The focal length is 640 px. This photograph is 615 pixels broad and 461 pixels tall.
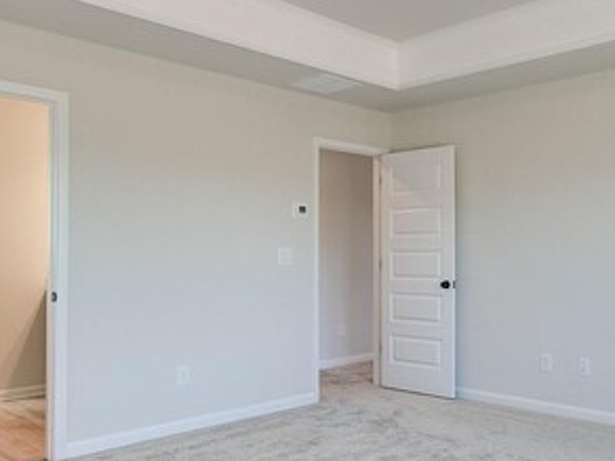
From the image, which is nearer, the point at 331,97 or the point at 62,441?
the point at 62,441

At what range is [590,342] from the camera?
4.37 metres

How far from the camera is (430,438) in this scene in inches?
158

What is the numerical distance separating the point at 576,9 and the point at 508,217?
1.68 metres

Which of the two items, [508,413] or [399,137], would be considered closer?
[508,413]

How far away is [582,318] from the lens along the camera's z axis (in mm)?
4424

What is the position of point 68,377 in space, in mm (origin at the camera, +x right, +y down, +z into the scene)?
(-1389, 875, 3939)

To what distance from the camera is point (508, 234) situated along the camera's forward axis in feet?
16.1

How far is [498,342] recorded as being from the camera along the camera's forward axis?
195 inches

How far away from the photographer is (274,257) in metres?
5.01

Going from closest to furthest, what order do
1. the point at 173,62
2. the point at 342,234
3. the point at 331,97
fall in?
the point at 173,62 < the point at 331,97 < the point at 342,234

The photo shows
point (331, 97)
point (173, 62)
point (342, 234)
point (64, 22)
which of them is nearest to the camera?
point (64, 22)

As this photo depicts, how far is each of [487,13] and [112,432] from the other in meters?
3.66

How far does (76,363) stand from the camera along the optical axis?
398 centimetres

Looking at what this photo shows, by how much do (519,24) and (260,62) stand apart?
175cm

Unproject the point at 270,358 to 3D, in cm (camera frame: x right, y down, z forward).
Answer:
(-26, 99, 494)

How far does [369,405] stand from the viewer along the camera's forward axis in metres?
5.01

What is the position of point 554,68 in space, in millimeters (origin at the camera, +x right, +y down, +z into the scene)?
(1736, -1132, 4297)

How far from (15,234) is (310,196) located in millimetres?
2530

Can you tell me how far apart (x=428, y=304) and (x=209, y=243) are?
1950mm

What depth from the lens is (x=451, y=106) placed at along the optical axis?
17.6 feet

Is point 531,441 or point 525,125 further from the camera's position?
point 525,125

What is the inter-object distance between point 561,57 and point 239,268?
2.69 metres
